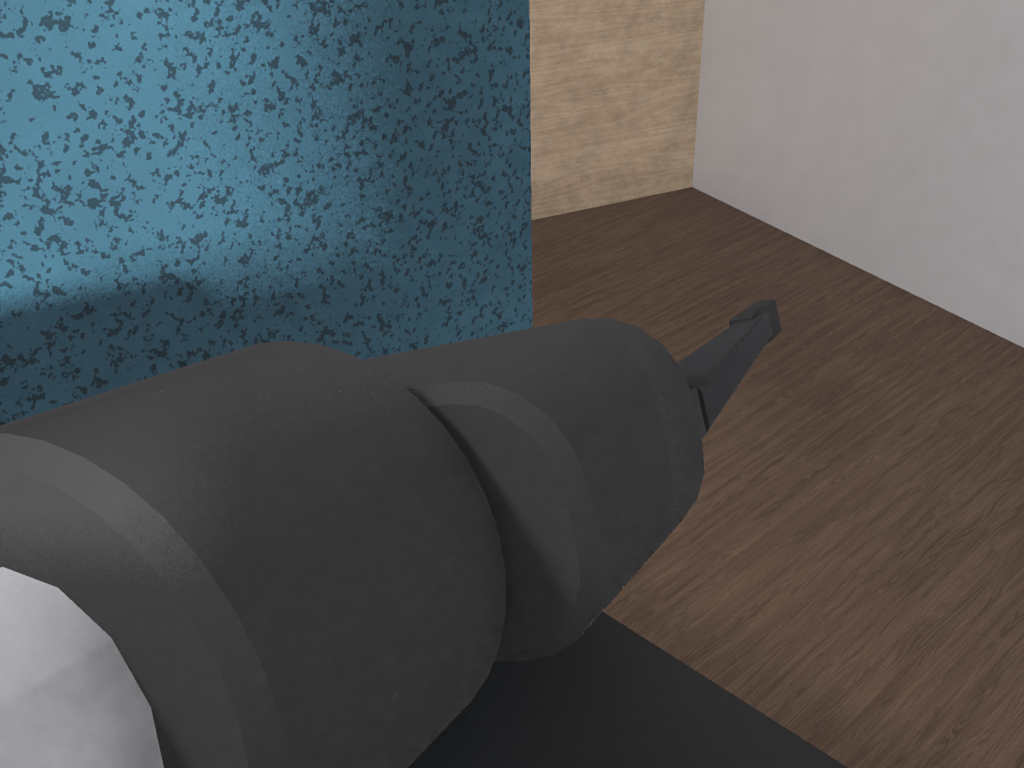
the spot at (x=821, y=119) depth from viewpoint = 9.9 ft
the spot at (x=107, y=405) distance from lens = 0.4 ft
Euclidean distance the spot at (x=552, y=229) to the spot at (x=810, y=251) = 2.6 ft
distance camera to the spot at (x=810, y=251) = 10.3 ft
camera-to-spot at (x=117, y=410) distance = 0.4 ft
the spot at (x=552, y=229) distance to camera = 10.9 ft
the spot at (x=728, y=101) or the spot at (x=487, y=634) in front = The spot at (x=487, y=634)
